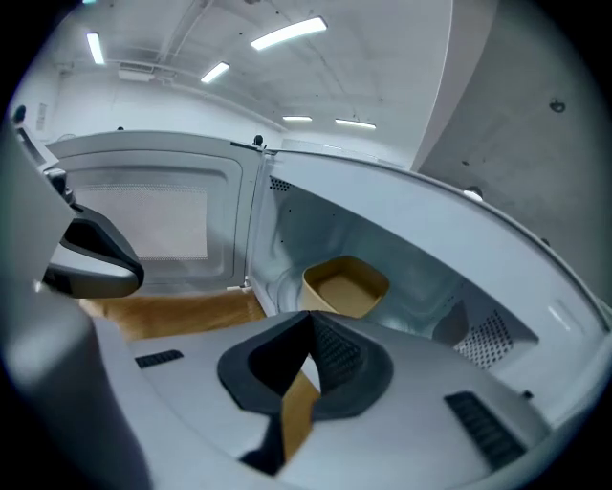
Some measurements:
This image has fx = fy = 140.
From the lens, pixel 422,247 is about 6.2 cm away.
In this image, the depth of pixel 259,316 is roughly 22.6 cm.
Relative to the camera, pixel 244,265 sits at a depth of 23.1 cm.
